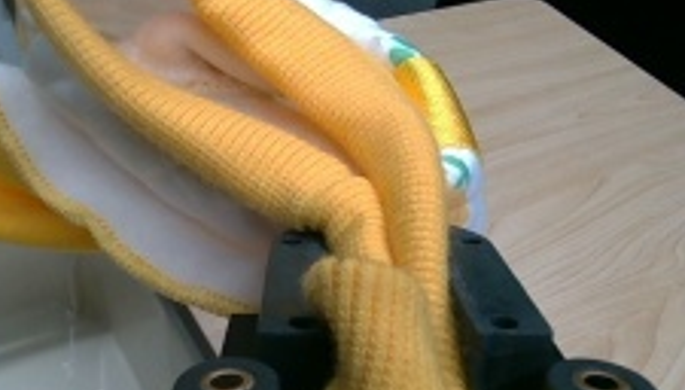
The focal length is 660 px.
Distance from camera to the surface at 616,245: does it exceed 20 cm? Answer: Yes
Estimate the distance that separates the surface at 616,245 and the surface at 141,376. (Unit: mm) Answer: 309
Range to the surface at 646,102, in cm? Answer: 57.6
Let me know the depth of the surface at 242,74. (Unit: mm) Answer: 122
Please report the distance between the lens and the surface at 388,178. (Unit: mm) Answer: 103
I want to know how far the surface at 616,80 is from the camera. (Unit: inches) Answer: 23.3
